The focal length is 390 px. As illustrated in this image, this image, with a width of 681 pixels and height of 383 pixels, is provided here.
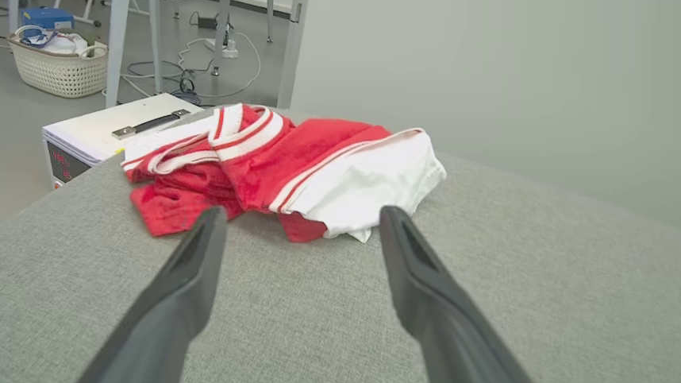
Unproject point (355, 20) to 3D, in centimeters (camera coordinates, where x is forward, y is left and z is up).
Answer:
(69.6, -2.4, 30.3)

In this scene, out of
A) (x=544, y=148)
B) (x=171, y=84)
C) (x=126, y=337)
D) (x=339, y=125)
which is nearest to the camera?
(x=126, y=337)

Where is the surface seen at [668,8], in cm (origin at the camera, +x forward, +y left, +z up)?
(58.3, -45.3, 25.4)

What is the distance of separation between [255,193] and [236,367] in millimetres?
124

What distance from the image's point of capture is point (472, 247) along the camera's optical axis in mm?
337

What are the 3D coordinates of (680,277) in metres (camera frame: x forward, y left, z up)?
(0.373, -0.299, -0.076)

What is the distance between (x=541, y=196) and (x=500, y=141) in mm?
302

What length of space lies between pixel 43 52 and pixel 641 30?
4.708ft

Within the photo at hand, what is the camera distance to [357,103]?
77.0 centimetres

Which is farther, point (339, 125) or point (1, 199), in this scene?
point (1, 199)

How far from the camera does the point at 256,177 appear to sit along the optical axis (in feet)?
0.949

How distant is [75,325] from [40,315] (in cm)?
2.5

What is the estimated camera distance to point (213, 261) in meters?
0.088

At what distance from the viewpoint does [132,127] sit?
75.6 cm

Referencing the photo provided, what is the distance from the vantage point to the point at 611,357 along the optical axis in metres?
0.273

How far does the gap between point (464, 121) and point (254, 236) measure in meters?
0.550

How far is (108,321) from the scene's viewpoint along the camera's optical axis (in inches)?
8.33

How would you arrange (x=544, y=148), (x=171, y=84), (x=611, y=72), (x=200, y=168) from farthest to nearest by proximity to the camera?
(x=171, y=84), (x=544, y=148), (x=611, y=72), (x=200, y=168)

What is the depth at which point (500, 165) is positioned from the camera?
75.3 centimetres

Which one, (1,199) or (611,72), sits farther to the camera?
(1,199)

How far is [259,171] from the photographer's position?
29.2 cm

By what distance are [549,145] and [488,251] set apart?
46.1 cm

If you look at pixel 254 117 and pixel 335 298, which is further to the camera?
pixel 254 117
